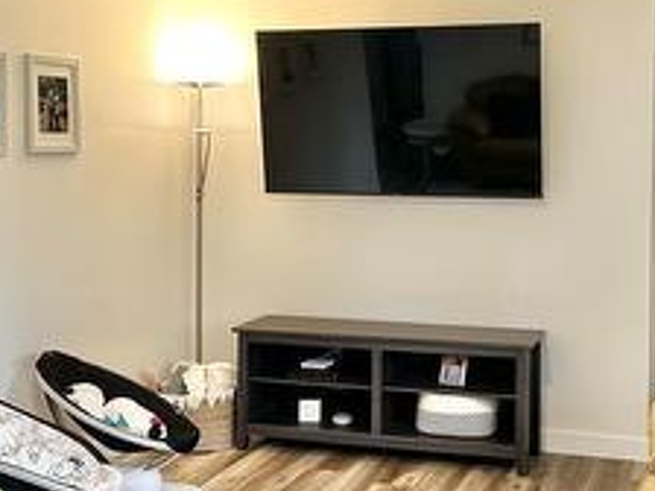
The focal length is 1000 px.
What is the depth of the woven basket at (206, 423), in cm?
479.7
